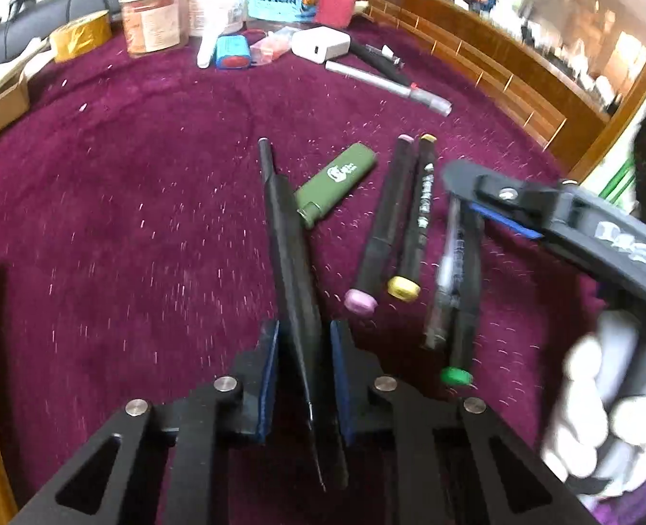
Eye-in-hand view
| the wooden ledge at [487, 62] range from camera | 25.2 in. |
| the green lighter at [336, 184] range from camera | 6.6 in. |
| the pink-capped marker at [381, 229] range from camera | 6.1 in. |
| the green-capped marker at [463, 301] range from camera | 5.9 in. |
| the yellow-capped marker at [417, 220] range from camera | 6.6 in. |
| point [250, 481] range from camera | 3.9 in. |
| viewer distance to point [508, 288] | 7.0 in. |
